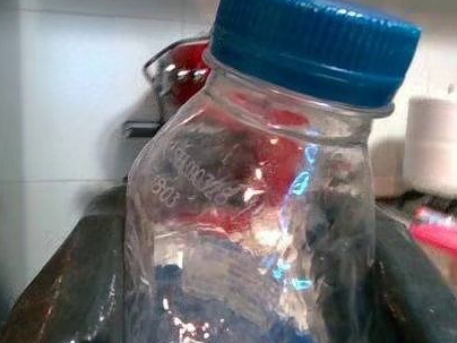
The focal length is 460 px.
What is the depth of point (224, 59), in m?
0.07
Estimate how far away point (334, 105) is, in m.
0.07
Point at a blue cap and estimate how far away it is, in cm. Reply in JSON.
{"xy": [311, 37], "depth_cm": 6.1}
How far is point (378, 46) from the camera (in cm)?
6.1
